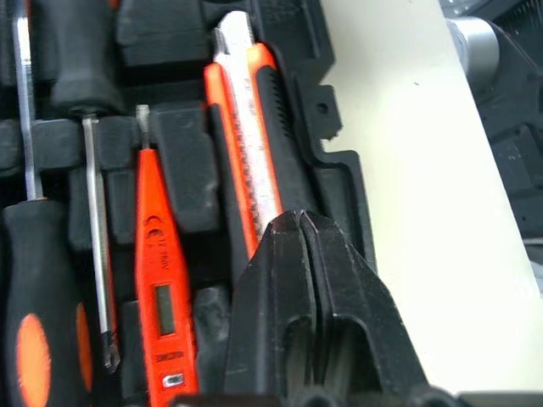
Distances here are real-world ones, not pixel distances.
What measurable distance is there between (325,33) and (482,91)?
0.220 meters

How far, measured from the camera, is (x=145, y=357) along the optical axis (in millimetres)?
115

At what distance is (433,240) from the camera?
156mm

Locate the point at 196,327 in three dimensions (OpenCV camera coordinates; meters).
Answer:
(-0.027, 0.044, 0.120)

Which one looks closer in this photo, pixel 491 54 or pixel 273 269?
pixel 273 269

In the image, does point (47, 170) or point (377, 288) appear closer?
point (377, 288)

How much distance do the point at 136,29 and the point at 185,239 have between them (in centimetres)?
8.8

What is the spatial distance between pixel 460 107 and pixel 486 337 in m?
0.113

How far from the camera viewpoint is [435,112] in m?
0.168

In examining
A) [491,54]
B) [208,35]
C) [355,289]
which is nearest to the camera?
[355,289]

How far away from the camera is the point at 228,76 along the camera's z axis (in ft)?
0.448

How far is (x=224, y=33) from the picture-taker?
0.459ft

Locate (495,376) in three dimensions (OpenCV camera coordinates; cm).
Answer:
(10.1, 7.7, 14.8)

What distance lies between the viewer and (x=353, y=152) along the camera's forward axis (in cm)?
12.8

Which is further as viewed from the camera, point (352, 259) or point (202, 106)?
point (202, 106)

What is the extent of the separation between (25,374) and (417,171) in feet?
0.572

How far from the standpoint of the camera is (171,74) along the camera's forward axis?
0.470ft

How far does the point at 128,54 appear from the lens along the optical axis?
0.443 feet

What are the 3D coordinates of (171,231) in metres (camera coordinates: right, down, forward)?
(-0.036, 0.010, 0.123)

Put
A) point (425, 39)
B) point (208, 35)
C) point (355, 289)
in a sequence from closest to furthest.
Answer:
point (355, 289) < point (208, 35) < point (425, 39)

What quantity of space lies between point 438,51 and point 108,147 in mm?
168

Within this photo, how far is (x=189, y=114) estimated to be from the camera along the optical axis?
13.0 cm

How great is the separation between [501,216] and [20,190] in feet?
0.690
